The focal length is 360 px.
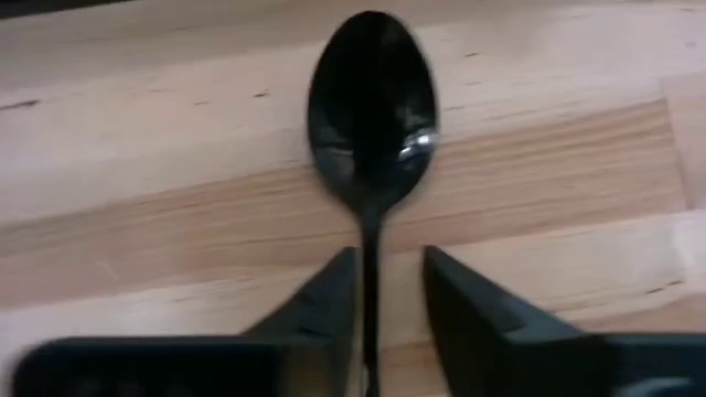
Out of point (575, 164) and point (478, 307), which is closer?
point (478, 307)

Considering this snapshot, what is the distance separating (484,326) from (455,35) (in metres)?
0.10

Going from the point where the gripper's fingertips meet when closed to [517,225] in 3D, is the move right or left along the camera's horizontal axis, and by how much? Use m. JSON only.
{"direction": "right", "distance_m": 0.042}

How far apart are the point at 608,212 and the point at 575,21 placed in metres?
0.07

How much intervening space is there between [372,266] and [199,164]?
67 millimetres

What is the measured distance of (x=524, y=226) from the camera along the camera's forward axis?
0.12 metres

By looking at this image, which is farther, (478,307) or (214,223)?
(214,223)

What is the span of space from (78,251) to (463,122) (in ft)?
0.45

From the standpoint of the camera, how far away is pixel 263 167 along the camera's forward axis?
0.393ft

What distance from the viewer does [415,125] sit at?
0.11 metres

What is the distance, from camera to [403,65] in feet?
0.35

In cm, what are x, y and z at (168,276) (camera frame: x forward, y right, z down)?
(11.8, -6.3, 2.5)

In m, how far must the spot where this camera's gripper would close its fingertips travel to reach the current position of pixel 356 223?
0.02

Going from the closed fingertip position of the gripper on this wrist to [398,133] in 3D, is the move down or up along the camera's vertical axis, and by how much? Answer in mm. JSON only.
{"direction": "up", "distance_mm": 38}

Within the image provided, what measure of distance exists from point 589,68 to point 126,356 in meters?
0.15

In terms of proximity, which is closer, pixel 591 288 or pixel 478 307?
pixel 478 307

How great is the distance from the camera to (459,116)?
0.12m

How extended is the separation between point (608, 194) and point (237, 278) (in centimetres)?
12.5

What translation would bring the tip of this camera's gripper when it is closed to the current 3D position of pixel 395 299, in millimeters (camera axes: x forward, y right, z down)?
(3, 2, 13)

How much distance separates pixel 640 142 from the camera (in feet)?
0.39

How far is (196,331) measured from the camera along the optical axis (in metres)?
0.12

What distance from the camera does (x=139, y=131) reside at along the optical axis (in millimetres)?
122

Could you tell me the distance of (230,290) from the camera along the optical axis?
0.384 ft

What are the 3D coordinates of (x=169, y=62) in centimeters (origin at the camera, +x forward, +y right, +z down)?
(12.3, -6.5, -4.8)

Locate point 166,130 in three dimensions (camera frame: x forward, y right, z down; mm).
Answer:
(122, -65, -24)
